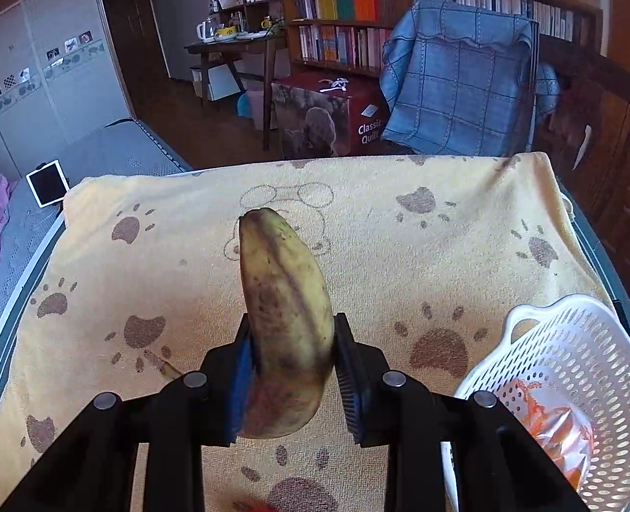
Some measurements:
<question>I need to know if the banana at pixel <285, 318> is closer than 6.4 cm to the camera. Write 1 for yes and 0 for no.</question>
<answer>0</answer>
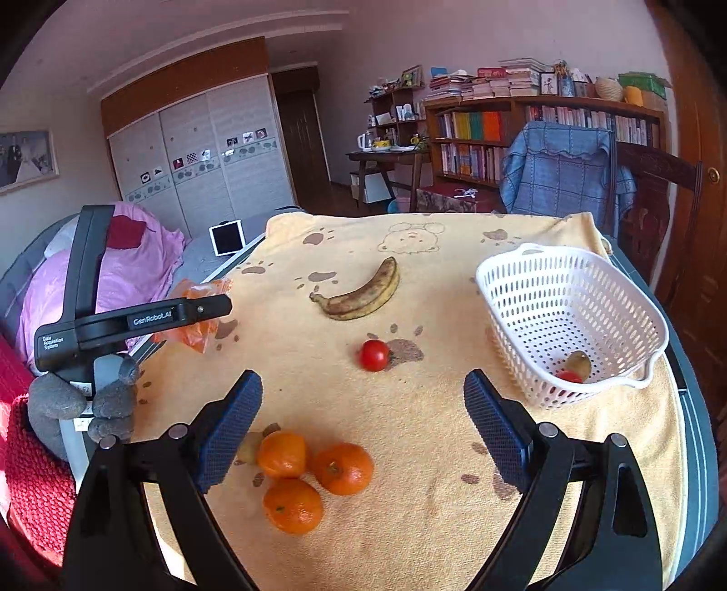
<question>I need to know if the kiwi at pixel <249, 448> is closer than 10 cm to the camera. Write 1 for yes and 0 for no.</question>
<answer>0</answer>
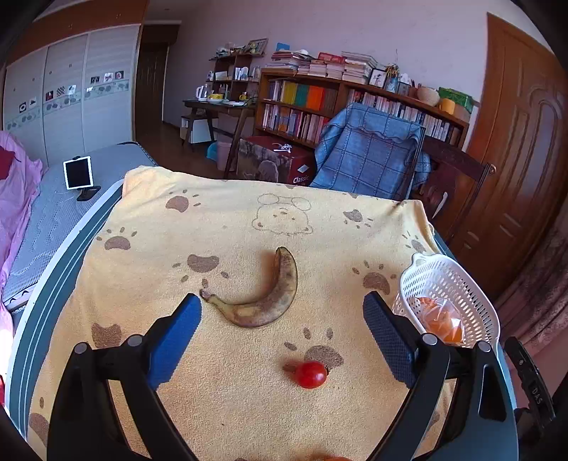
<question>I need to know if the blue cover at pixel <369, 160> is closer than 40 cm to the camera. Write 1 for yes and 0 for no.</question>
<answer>0</answer>
